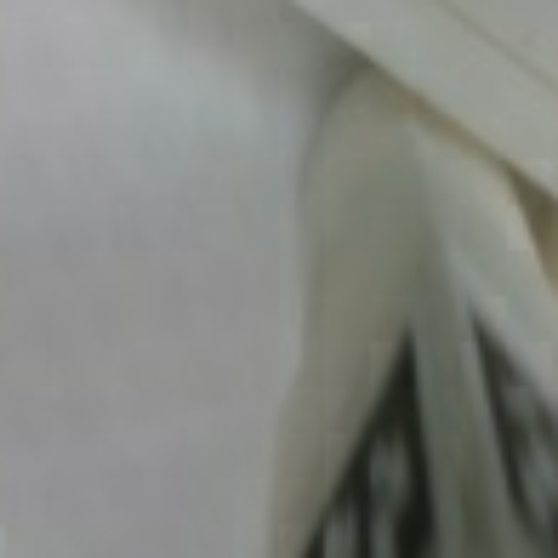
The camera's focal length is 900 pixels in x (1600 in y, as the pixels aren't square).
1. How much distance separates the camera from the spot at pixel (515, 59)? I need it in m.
Somewhere near 0.111 m.
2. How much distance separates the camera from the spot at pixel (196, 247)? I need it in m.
Somewhere near 0.145 m.
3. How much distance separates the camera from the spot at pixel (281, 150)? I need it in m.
Somewhere near 0.141 m.
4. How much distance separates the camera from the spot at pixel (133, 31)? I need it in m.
Somewhere near 0.137 m.
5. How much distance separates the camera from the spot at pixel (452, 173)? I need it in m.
Somewhere near 0.114 m.
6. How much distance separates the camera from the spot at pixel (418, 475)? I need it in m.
Somewhere near 0.074 m.
